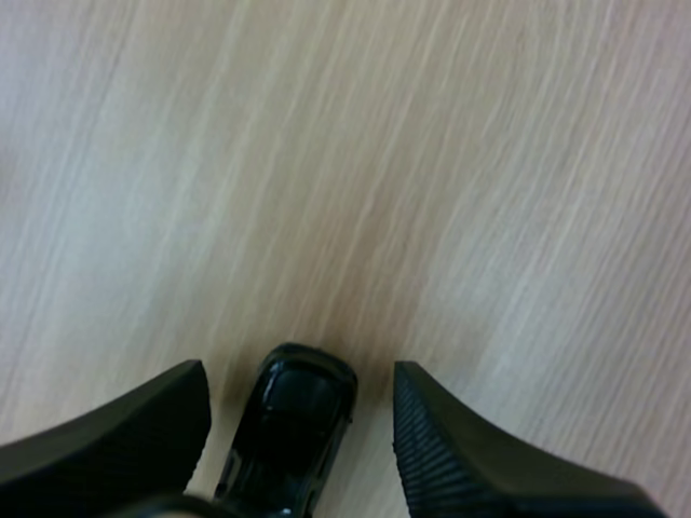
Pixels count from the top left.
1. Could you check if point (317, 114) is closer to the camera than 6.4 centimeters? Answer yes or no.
No
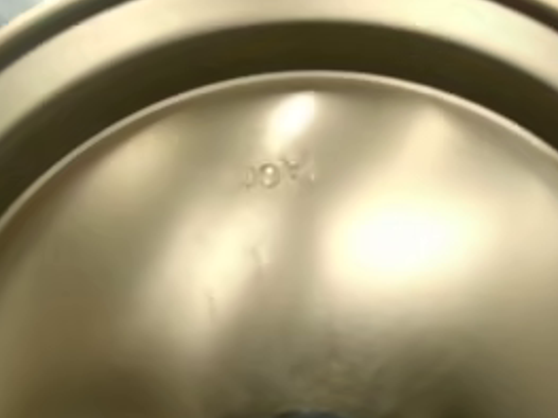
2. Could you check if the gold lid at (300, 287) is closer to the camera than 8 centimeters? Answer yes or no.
No
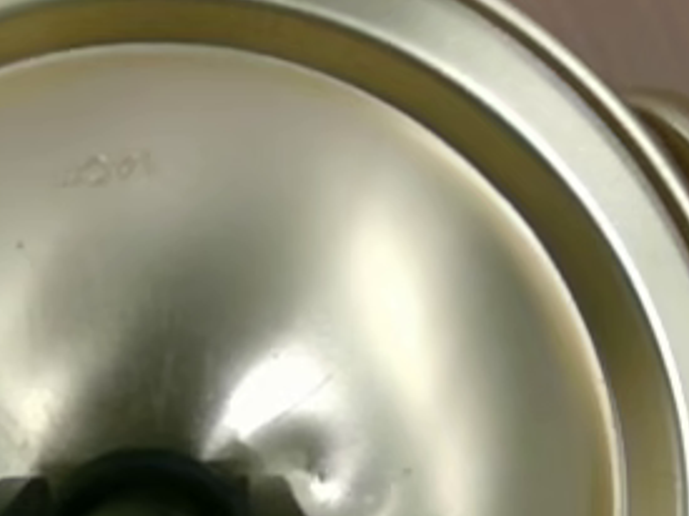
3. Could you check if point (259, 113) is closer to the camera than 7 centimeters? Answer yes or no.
No
